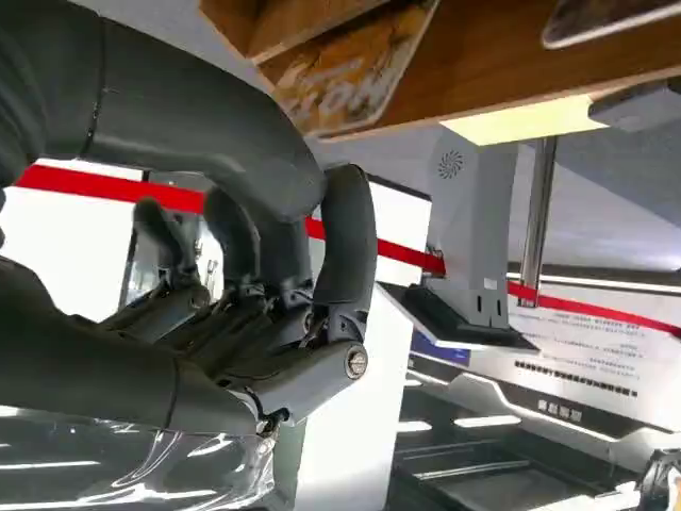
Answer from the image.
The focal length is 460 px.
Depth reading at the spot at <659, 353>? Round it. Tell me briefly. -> Roughly 6.2m from the viewpoint.
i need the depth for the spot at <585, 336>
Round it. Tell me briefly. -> Roughly 6.9m from the viewpoint.
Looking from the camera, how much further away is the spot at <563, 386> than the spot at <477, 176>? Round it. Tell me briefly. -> It's 5.6m farther away.
